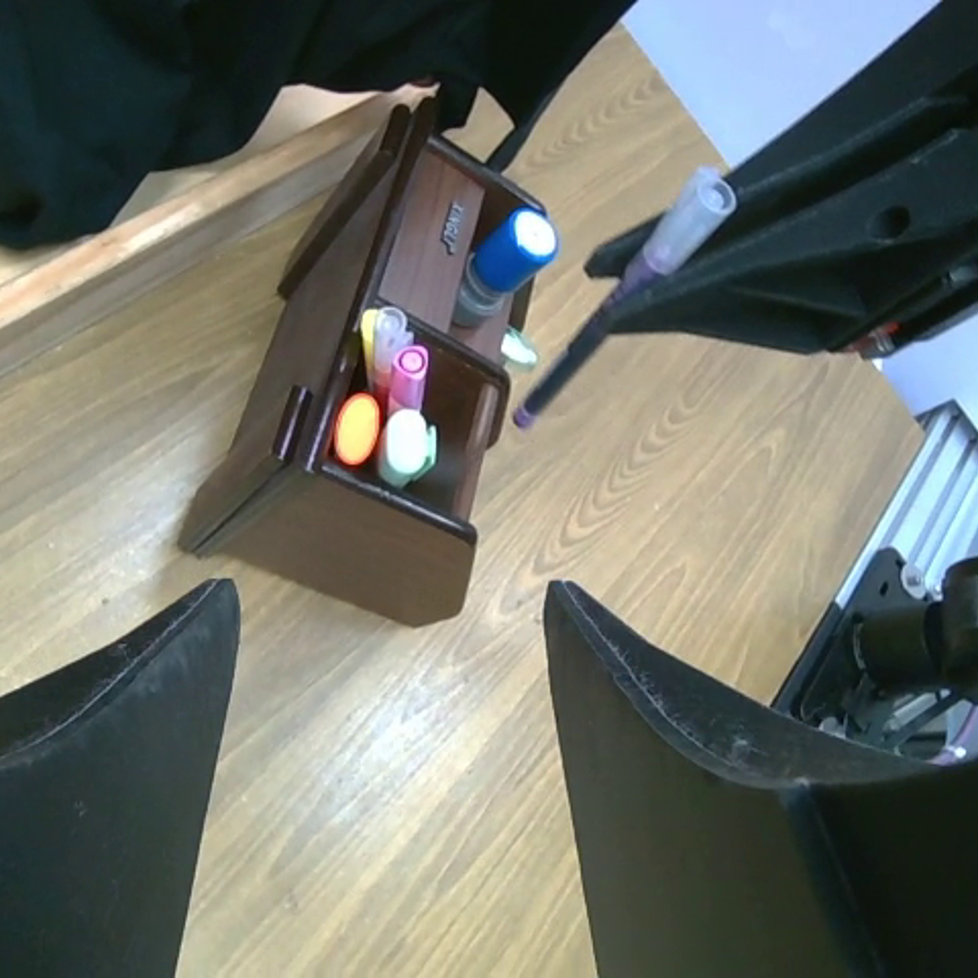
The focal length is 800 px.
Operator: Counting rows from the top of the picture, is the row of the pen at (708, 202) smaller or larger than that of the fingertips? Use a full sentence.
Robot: The row number is smaller for the pen at (708, 202).
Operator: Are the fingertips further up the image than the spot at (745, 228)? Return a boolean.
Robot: False.
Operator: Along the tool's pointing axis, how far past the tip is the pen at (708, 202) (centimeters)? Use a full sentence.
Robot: The pen at (708, 202) lies ahead of the gripper tips, along the gripper axis, by 12.0 cm.
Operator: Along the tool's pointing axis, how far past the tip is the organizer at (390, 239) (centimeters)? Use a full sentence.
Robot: The organizer lies ahead of the gripper tips, along the gripper axis, by 20.8 cm.
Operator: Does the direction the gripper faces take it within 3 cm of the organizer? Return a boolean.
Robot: False
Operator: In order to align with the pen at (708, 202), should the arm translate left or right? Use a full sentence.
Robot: In the photo, the pen at (708, 202) is found to the right of the gripper.
